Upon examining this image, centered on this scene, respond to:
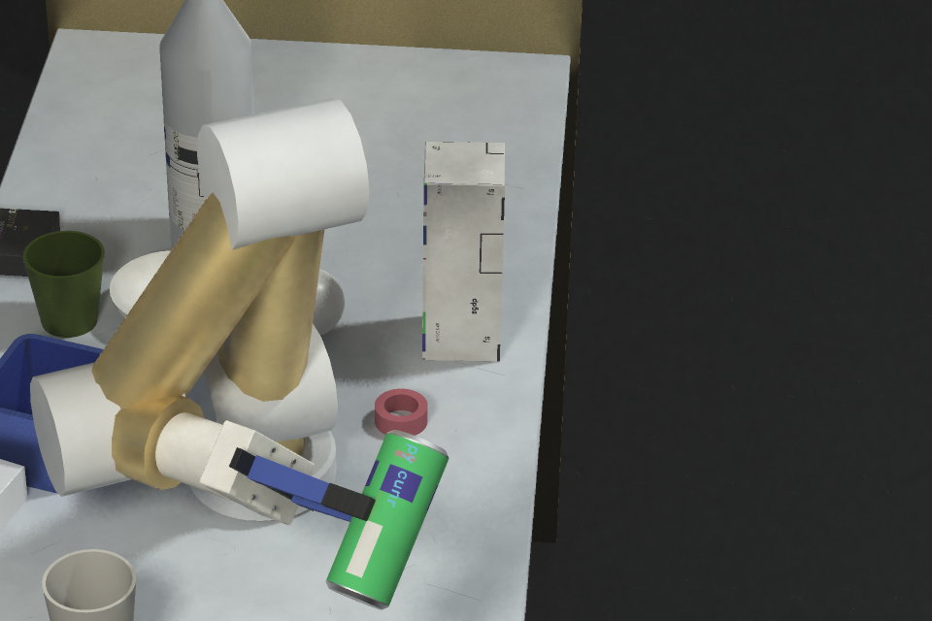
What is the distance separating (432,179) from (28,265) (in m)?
0.40

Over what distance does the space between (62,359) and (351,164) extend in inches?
18.76

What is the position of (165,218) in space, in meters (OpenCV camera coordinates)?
(-0.307, -0.094, 2.879)

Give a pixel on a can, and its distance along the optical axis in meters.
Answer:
(388, 520), 2.183 meters

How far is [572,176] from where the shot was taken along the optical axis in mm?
3242

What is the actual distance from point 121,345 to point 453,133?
789 mm

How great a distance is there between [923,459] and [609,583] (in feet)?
1.62

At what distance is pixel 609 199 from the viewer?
419.7cm

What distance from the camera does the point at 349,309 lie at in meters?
2.76

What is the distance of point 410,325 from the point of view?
107.92 inches

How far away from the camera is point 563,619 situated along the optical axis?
3466 millimetres

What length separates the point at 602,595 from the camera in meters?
3.50

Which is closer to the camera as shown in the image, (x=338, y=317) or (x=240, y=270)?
(x=240, y=270)

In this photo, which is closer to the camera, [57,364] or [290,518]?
[290,518]

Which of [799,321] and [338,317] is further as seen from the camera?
[799,321]

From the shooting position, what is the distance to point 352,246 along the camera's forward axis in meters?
2.85

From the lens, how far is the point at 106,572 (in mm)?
2310

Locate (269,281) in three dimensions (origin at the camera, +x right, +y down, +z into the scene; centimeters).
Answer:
(-16.2, -2.4, 231.8)
